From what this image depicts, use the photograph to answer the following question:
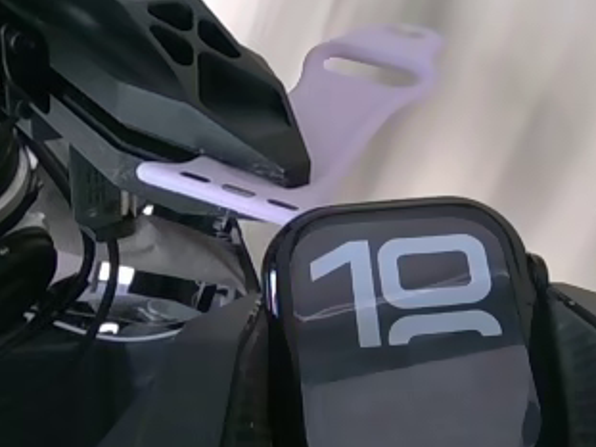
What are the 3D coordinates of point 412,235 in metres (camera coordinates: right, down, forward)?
(0.015, 0.002, 0.099)

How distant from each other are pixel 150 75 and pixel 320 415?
0.195 feet

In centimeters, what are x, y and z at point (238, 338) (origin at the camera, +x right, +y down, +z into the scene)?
(-0.6, 1.3, 8.4)

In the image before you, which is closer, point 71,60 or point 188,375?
point 188,375

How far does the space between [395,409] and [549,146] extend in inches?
4.94

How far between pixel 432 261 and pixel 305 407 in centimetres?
2.5

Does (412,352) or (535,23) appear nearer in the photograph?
(412,352)

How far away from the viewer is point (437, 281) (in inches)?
3.76

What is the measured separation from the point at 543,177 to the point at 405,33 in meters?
0.061

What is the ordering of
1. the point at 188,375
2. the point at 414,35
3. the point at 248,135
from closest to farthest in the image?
the point at 188,375
the point at 248,135
the point at 414,35

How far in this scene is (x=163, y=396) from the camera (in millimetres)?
73

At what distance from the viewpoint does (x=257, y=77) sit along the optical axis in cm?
12.1

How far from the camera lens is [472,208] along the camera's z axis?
10.2 cm

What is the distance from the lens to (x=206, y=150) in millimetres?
117

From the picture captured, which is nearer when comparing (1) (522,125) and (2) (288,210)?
(2) (288,210)

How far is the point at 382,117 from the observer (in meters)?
0.137

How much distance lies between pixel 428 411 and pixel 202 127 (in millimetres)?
54

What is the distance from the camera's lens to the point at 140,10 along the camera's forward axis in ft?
0.398

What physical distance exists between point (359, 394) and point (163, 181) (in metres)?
0.048

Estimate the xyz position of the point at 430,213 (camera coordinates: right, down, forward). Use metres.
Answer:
(0.018, -0.001, 0.101)

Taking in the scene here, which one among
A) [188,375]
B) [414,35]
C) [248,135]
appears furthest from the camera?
[414,35]

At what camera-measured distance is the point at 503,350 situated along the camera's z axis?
9.0 centimetres

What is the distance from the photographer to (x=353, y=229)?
0.100 metres
